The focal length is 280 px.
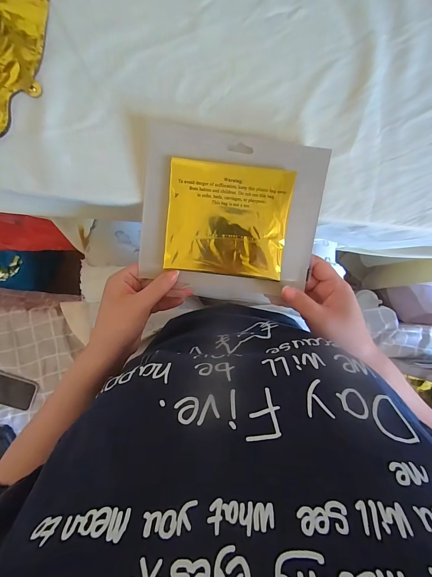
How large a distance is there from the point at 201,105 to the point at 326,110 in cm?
13.8

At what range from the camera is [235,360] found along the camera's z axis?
0.261 m

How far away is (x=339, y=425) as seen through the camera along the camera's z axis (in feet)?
0.647

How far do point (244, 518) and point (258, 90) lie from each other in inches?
14.83

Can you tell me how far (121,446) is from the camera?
0.648 ft

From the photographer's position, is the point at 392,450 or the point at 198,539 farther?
the point at 392,450

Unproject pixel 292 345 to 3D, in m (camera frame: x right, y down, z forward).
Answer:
(0.077, 0.058, 0.281)

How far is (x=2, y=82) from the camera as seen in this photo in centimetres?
28.3

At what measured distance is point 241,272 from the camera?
318mm

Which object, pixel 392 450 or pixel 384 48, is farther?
pixel 384 48

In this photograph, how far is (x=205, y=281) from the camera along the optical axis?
47.6 centimetres

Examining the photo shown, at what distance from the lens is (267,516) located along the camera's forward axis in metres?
0.155

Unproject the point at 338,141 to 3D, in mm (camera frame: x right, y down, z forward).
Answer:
(135, -162, 306)

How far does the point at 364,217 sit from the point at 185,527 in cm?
33.0

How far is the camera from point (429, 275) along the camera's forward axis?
2.580 feet

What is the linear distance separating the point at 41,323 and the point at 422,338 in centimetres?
91.7

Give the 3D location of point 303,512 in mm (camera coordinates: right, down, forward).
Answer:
(49, 125, 155)

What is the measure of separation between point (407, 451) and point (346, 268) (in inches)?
39.65

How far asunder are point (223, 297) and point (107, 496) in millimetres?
342

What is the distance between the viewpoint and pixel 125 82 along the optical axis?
294 mm

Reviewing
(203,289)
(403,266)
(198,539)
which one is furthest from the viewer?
(403,266)

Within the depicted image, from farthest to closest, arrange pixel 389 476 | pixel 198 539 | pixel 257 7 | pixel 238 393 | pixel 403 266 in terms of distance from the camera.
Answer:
1. pixel 403 266
2. pixel 257 7
3. pixel 238 393
4. pixel 389 476
5. pixel 198 539
